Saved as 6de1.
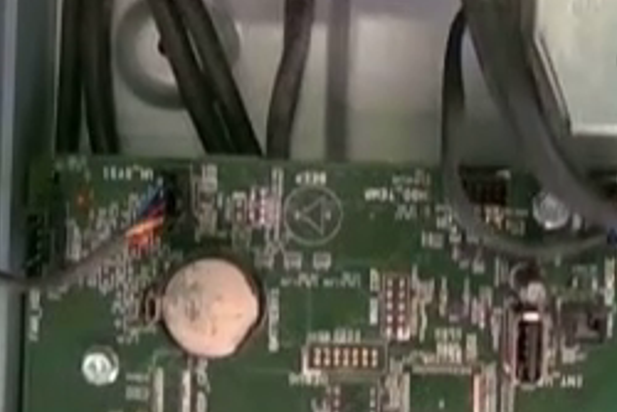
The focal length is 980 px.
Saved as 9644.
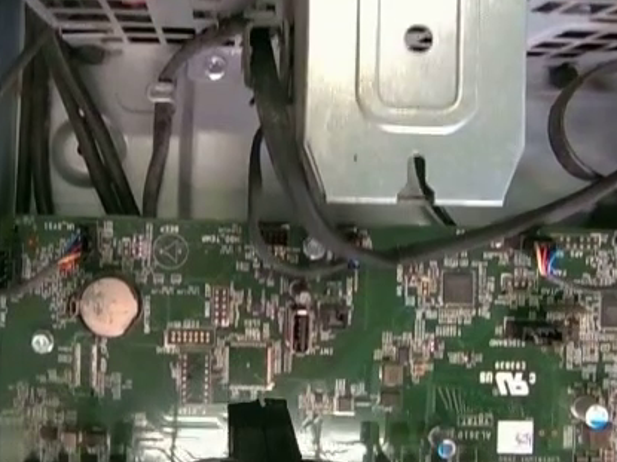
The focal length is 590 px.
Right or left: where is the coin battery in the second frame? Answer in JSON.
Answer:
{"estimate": "left"}
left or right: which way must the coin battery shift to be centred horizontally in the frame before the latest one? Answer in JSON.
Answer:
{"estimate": "right"}
